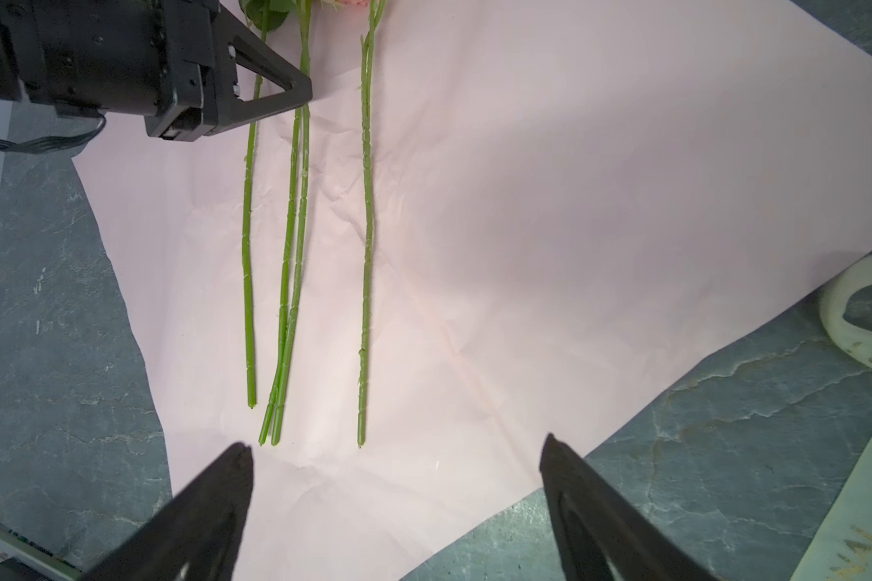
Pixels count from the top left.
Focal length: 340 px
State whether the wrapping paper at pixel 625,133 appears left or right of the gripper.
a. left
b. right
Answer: b
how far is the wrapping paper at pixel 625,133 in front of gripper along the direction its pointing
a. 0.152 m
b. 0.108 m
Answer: a
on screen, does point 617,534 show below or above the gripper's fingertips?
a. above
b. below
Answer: b
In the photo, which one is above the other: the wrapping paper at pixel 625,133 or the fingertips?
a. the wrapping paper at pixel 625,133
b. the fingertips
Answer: a
